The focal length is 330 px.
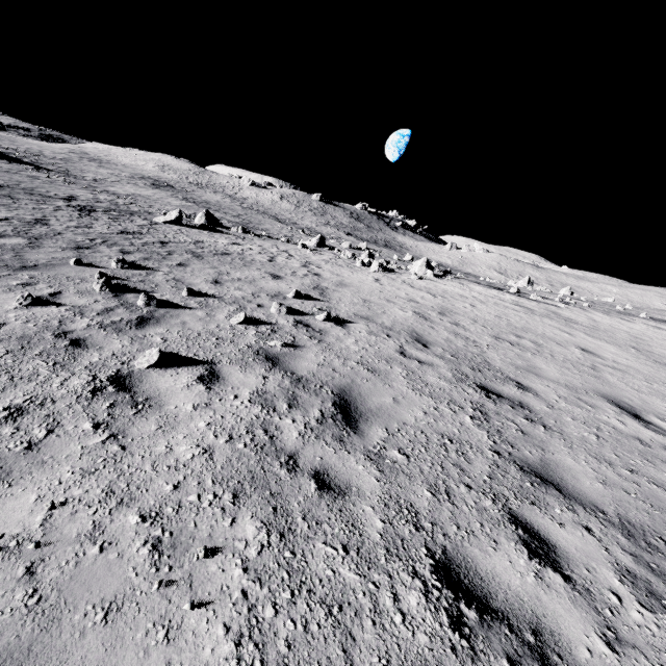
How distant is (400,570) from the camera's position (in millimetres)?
2549

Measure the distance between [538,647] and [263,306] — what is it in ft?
24.3

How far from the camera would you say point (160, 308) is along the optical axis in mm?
6797

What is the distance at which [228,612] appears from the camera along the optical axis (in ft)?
6.76

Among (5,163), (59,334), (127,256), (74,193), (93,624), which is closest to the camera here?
(93,624)

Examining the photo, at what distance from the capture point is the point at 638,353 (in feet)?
34.0

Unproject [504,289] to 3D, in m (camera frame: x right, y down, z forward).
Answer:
(10.20, -2.57, 19.84)

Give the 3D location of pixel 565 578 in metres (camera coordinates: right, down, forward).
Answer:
(1.95, 2.06, 2.80)

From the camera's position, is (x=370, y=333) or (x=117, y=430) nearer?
(x=117, y=430)

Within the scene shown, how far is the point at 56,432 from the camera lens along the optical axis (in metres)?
3.13

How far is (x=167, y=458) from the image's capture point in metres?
3.10

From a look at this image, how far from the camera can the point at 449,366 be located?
6836 mm

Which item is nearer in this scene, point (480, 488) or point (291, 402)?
point (480, 488)

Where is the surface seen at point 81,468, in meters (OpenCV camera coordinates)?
(-2.12, 1.15, 2.81)

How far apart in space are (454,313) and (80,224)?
16.6 m

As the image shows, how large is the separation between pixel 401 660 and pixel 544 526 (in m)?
2.11

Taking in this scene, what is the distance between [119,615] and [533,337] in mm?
11291

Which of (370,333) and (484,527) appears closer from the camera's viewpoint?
(484,527)

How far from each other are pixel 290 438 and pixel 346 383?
1713mm

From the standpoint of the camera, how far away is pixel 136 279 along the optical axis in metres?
8.48

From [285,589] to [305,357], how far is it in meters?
3.86

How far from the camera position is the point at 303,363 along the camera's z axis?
5.63 metres

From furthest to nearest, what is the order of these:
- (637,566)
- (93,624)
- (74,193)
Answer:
(74,193), (637,566), (93,624)
